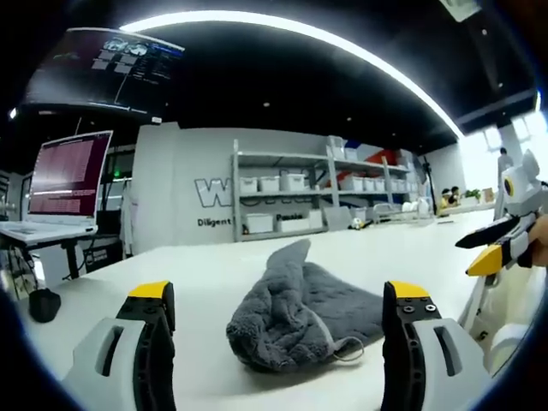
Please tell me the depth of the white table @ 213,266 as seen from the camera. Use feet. 1.7 feet
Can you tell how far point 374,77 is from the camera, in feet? 6.7 feet
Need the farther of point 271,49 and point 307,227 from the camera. point 307,227
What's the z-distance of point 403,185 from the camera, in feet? 10.7 feet
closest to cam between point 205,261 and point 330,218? point 205,261
